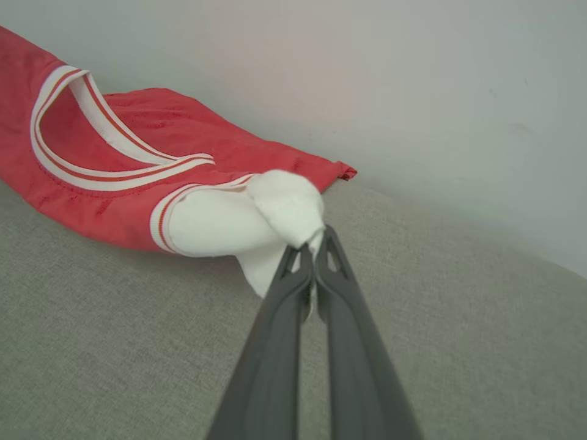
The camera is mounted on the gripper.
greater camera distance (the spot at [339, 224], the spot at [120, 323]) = the spot at [339, 224]
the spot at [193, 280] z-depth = 237 mm
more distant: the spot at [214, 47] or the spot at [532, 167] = the spot at [214, 47]
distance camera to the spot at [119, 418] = 176 mm
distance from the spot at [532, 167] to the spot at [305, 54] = 350 mm
